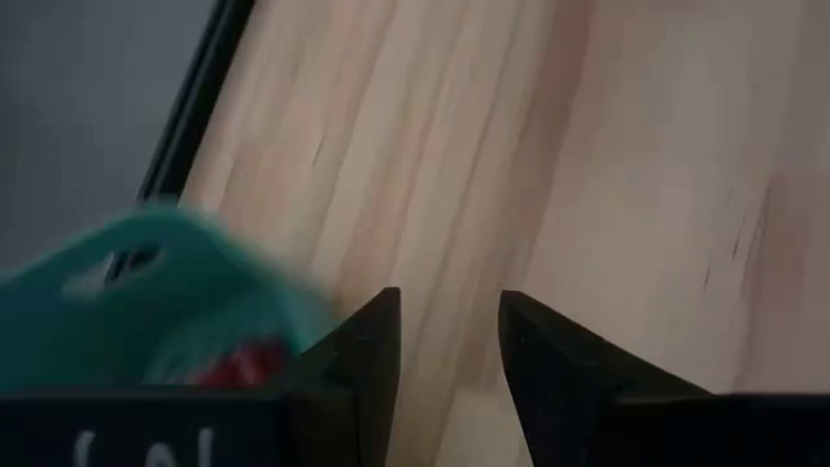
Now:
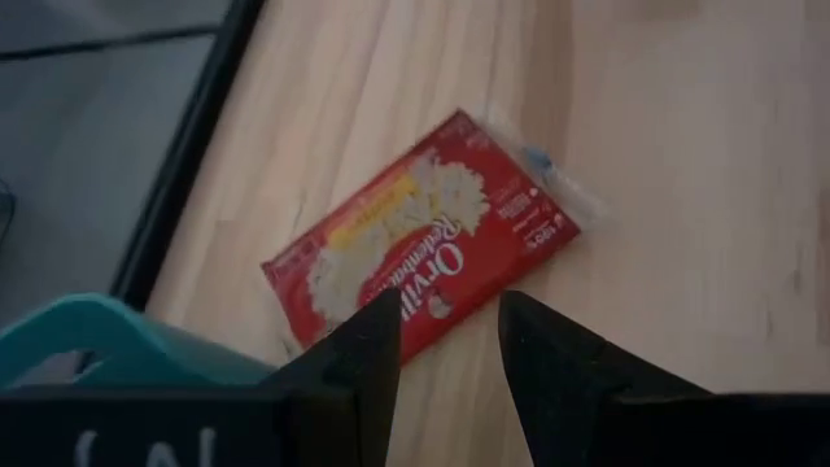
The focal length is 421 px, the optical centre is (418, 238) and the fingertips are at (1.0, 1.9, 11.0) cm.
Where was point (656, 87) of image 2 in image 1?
[663, 70]
